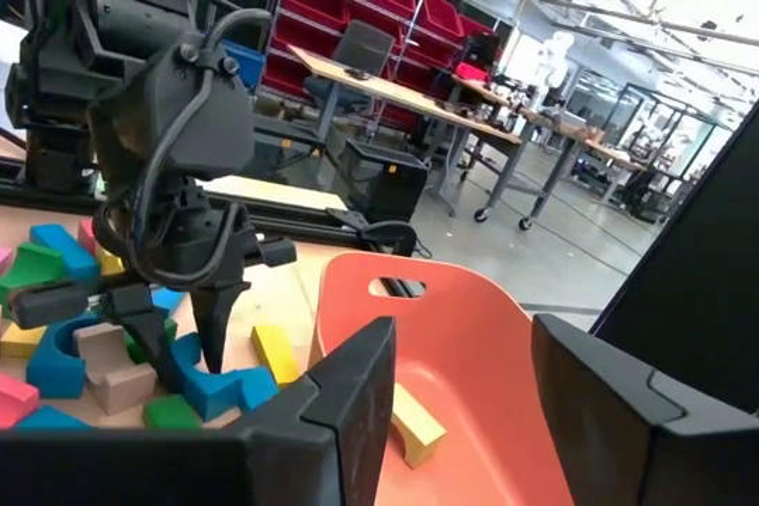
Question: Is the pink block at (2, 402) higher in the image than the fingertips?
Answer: no

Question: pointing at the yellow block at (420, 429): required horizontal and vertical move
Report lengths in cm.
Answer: 0.7 cm left, 19.8 cm down

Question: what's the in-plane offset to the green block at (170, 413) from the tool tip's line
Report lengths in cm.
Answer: 17.7 cm left, 15.2 cm down

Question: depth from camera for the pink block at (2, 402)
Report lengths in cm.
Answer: 26.0 cm

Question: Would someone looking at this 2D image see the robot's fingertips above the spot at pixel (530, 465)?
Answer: yes

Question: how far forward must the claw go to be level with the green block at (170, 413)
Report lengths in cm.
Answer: 15.2 cm

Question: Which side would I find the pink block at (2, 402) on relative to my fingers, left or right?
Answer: left

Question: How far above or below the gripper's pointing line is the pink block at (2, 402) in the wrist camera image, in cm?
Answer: 11.5 cm down

